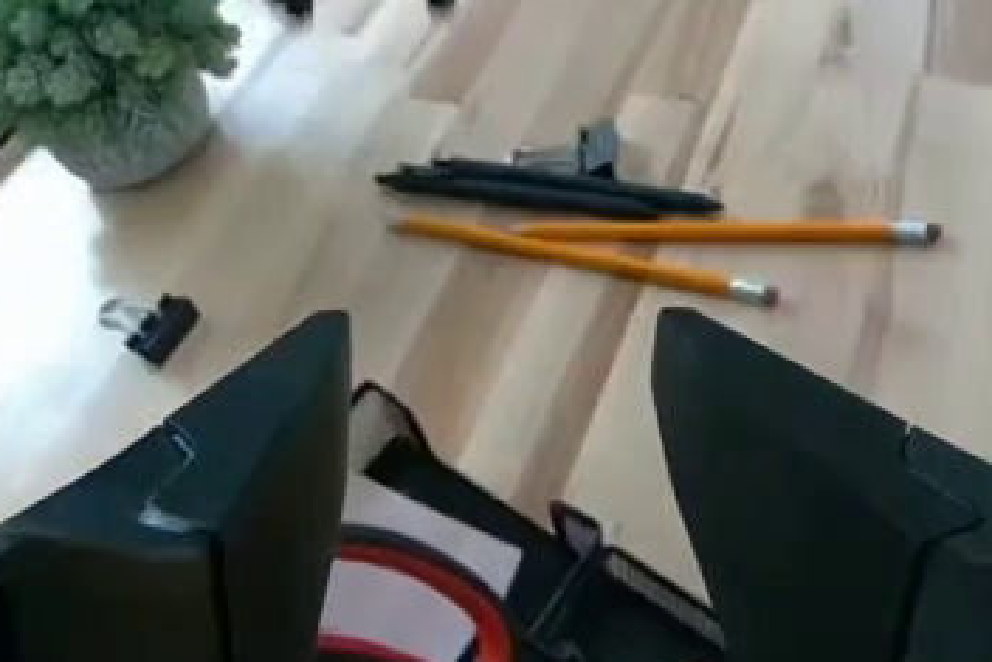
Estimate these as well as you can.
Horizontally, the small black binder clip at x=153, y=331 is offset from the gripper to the left.
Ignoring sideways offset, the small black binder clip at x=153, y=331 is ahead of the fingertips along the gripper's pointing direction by 28.3 cm.
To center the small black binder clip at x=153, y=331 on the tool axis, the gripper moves 14.4 cm left and 14.9 cm down.
